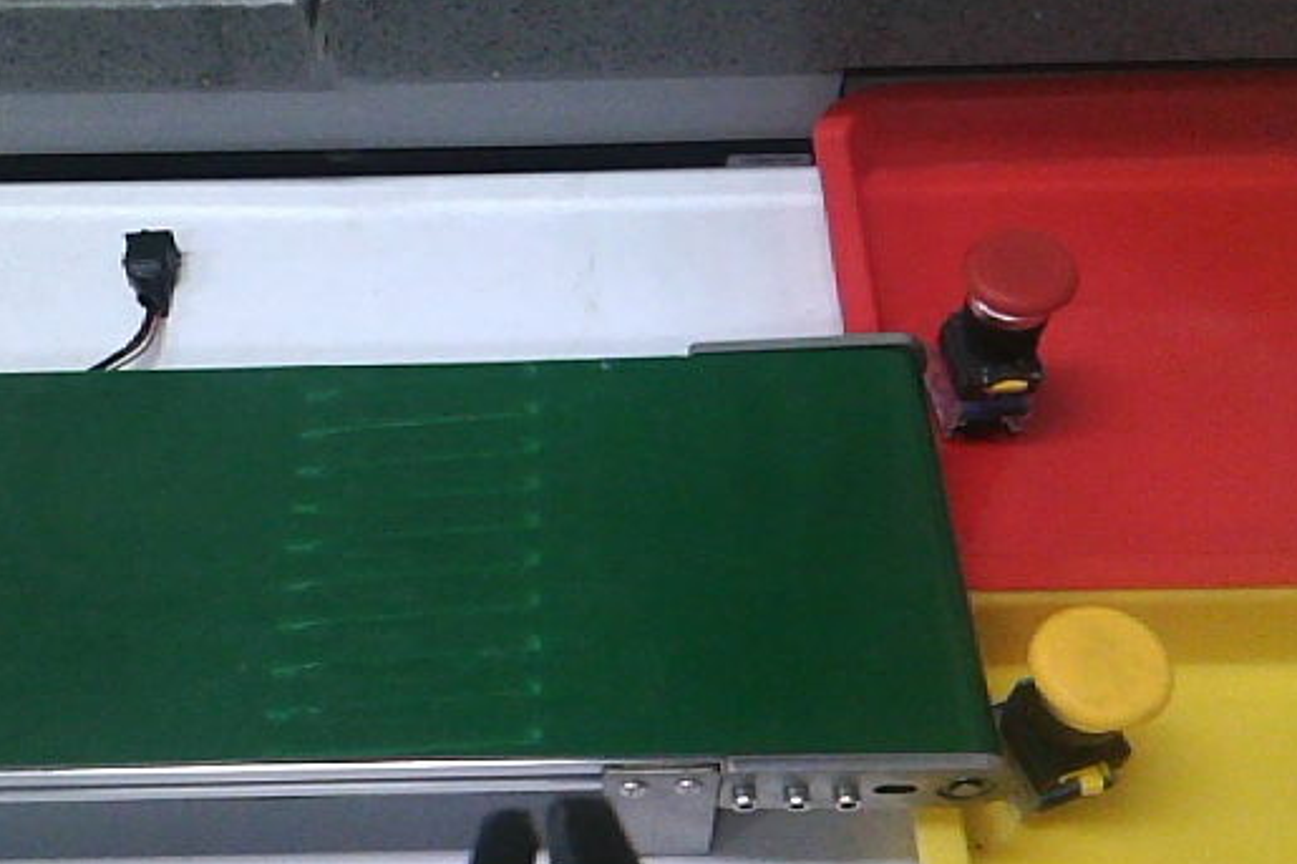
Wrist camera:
Q1. Pulling a blind down over this picture from the top, which disappears first: the red button @ [1016, 268] or the yellow button @ [1101, 668]?
A1. the red button

Q2. If objects were handed over in order from the top of the image to the bottom, which of the yellow button @ [1101, 668] or the red button @ [1016, 268] would be handed over last?
A2. the yellow button

